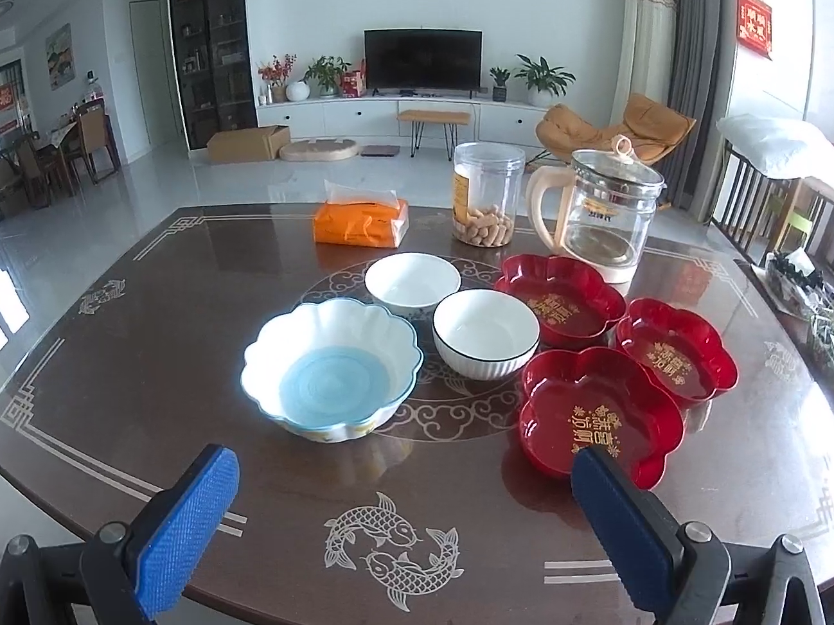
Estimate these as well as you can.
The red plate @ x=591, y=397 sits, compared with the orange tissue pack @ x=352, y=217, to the right in the photo.
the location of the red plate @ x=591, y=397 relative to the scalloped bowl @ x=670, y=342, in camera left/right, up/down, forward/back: 16.0 cm left, 5.7 cm down and 6.1 cm back
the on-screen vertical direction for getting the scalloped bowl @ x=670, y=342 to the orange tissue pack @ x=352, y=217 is up
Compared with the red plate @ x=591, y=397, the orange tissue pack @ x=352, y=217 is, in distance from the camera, farther.
